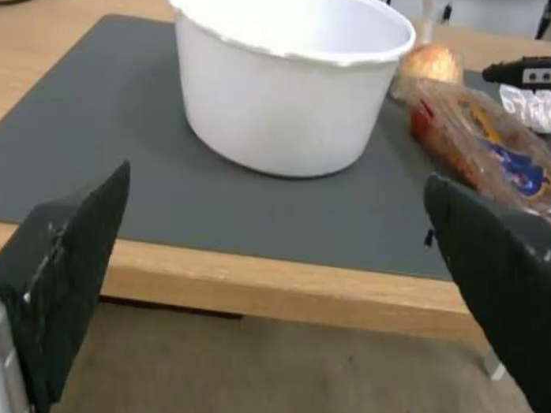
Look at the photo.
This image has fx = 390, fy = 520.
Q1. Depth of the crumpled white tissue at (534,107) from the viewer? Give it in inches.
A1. The crumpled white tissue at (534,107) sits about 19.3 in away.

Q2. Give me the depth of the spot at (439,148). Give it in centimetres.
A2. Approximately 39.3 cm.

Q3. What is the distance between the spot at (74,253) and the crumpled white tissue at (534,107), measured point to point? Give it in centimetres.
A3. Roughly 55.2 cm.

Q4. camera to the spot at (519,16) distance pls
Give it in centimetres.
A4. Maybe 305.3 cm.

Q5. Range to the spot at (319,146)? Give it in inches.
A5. 12.7 in or so.

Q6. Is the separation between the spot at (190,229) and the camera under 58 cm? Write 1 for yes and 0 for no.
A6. 1

